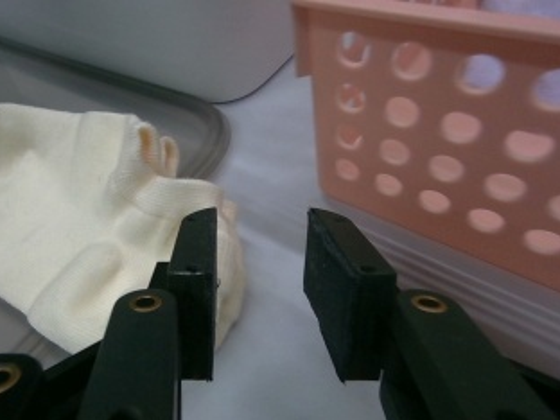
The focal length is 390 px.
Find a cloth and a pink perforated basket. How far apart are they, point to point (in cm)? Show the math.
Cloth: pixel (49, 201), depth ≈ 15.4 cm
Pink perforated basket: pixel (460, 90), depth ≈ 9.1 cm
Gap in the image plane ≈ 12.8 cm
Depth gap = 15.4 − 9.1 = 6.3 cm
Straight-line distance = √(gap in the image plane² + depth gap²) = √(12.8² + 6.3²) = 14.3 cm
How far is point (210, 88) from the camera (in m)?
0.198
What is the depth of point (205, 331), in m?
0.074
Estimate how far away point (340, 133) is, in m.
0.127
